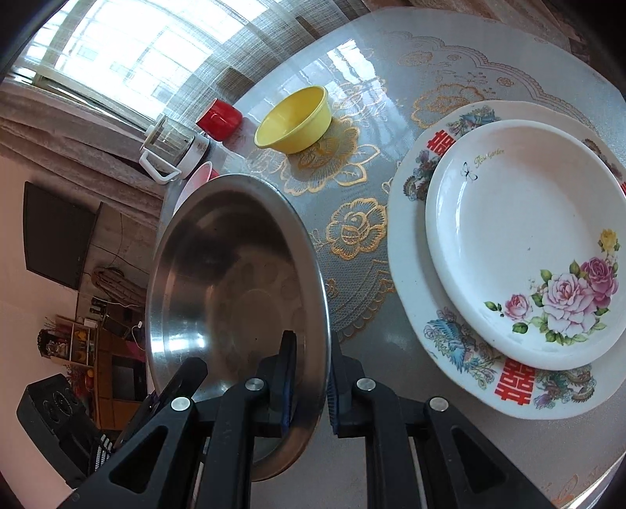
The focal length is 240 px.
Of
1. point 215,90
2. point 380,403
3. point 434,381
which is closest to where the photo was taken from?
point 380,403

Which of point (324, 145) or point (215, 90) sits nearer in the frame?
point (324, 145)

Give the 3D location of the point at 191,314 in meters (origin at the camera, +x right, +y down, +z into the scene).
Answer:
(-0.099, 0.035, 0.186)

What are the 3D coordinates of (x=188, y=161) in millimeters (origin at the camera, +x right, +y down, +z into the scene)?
(-302, -284, 509)

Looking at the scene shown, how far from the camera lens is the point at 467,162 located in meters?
0.115

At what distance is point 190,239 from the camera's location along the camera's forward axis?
0.535 feet

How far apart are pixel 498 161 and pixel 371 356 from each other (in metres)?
0.162

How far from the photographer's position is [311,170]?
0.253 m

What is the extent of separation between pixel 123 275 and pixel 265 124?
1.769 m

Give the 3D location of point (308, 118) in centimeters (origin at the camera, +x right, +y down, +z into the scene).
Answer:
(0.1, -16.7, 22.0)

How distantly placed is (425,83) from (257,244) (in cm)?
26.9

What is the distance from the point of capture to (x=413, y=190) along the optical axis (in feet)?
0.423

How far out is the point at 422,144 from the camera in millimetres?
130

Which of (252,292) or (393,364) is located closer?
(393,364)

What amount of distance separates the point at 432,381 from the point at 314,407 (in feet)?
0.282

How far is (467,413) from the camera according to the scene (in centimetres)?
10.2

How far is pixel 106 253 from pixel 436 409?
1.868 metres

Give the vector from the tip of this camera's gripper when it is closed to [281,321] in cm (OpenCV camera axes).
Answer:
(-1.8, -0.6, 2.3)

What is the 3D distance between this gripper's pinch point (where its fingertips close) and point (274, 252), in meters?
0.061

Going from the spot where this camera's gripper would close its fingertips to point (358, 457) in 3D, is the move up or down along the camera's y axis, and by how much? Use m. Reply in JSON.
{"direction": "down", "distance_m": 0.092}

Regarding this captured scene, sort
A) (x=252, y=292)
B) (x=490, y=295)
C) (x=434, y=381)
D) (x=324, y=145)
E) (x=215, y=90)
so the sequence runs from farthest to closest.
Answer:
(x=215, y=90)
(x=324, y=145)
(x=252, y=292)
(x=434, y=381)
(x=490, y=295)

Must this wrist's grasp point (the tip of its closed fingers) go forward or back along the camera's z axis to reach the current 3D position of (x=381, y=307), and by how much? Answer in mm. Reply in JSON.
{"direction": "forward", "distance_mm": 31}

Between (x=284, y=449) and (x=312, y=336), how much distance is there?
0.178 feet

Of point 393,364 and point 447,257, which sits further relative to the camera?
point 393,364

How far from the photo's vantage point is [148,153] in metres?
0.444

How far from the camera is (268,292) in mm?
163

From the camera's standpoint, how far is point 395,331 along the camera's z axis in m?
0.149
